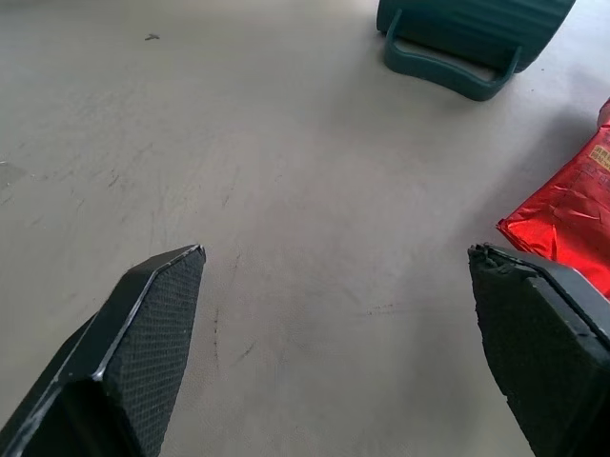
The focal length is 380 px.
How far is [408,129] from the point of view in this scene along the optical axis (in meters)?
0.169

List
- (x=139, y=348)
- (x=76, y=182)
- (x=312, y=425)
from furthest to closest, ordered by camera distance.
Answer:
(x=76, y=182) > (x=312, y=425) > (x=139, y=348)

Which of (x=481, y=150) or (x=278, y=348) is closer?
(x=278, y=348)

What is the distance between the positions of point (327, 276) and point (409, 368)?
35 millimetres

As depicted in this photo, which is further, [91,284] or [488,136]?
[488,136]

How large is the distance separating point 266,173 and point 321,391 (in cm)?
8.0

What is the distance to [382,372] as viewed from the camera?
99 millimetres

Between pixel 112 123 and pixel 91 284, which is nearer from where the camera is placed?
pixel 91 284

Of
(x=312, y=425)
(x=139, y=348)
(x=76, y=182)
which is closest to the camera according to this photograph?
(x=139, y=348)

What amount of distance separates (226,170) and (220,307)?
0.056 meters

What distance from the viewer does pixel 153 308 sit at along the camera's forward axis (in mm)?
69

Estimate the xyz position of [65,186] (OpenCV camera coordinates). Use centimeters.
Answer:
(-8.3, -1.5, 13.1)

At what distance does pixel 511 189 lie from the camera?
149mm

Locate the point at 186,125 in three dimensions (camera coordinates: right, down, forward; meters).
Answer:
(-0.047, -0.043, 0.156)

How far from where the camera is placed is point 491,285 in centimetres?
8.5

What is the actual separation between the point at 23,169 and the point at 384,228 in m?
0.131

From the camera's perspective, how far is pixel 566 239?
117mm

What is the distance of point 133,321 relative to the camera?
0.062m

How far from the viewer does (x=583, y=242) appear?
0.380 ft

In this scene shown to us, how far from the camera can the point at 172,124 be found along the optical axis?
155mm

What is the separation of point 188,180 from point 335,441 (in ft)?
0.321

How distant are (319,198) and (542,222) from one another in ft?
0.244

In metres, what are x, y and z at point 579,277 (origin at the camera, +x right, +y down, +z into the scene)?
(0.051, 0.009, 0.068)
